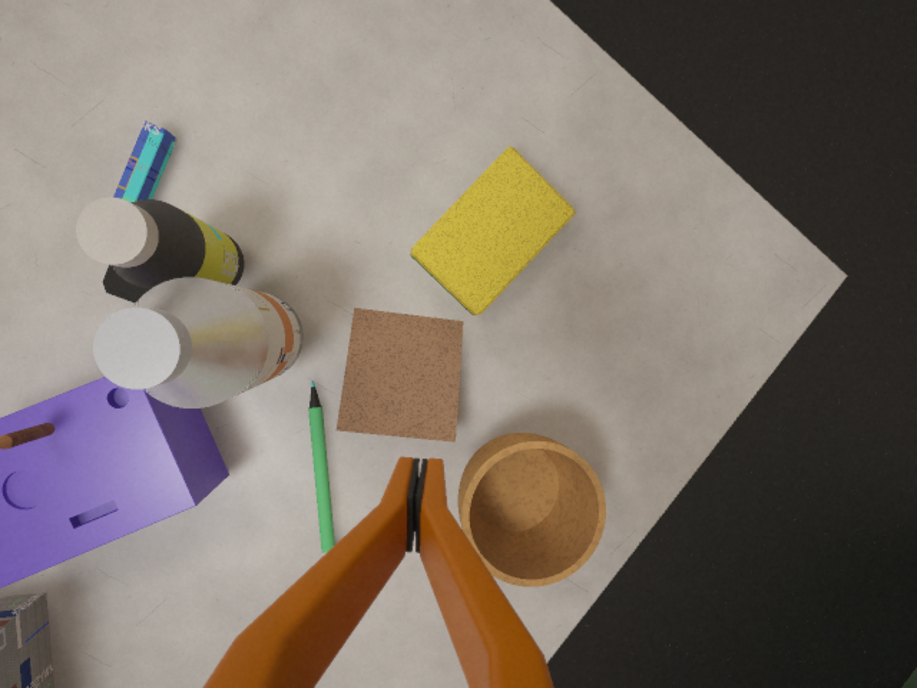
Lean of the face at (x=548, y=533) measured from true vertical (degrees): 13
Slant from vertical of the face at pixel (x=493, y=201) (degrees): 90
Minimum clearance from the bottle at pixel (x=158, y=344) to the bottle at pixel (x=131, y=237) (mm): 6
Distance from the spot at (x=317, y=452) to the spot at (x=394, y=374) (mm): 77
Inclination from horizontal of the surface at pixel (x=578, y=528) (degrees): 86
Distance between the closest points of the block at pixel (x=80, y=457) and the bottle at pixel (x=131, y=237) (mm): 46
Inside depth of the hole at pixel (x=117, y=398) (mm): 8
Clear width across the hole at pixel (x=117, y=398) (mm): 12
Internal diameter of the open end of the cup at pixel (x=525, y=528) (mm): 83
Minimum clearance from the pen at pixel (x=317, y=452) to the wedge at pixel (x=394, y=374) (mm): 12
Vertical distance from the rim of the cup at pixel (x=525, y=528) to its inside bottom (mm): 62
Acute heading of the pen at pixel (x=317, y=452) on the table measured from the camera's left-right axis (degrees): 85
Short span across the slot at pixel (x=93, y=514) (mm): 7
